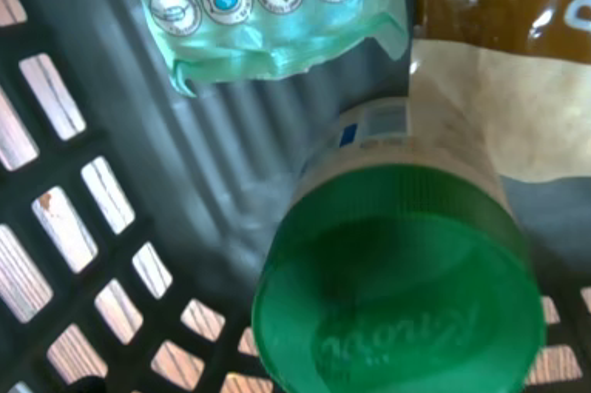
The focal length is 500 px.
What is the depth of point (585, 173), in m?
0.168
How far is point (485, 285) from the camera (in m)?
0.104
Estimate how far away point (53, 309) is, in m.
0.144
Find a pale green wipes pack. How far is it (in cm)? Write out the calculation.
Location: (258, 13)
Edges: (148, 23), (406, 23)
Size in the image = 406 − 148 = 258 px
Real size ≈ 7.5 cm
Depth = focal length × real size / size in the image = 500 × 7.5 / 258 = 14.5 cm
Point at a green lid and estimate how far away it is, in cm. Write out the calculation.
Location: (398, 321)
Edges: (255, 332), (530, 268)
Size in the image = √((530 − 255)² + (332 − 268)²) = 282 px
Real size ≈ 6.2 cm
Depth = focal length × real size / size in the image = 500 × 6.2 / 282 = 11.0 cm
